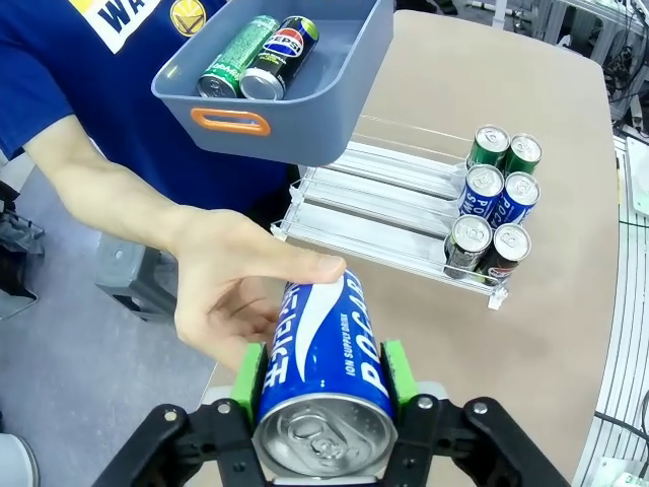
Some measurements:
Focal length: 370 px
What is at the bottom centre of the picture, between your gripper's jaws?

A blue Pocari Sweat can.

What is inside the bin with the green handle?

The bin's handle is actually orange, and it holds two drink cans.

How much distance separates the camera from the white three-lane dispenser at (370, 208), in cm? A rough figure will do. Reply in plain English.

The white three-lane dispenser at (370, 208) lies at roughly 61 centimetres from the camera.

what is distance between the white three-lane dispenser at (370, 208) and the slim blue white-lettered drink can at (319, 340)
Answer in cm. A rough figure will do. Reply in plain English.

As the crow flies, the white three-lane dispenser at (370, 208) to the slim blue white-lettered drink can at (319, 340) is 49 centimetres.

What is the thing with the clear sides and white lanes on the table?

It is a rack for holding and lining up drink cans.

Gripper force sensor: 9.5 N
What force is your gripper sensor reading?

Your gripper force sensor reads 9.5 N.

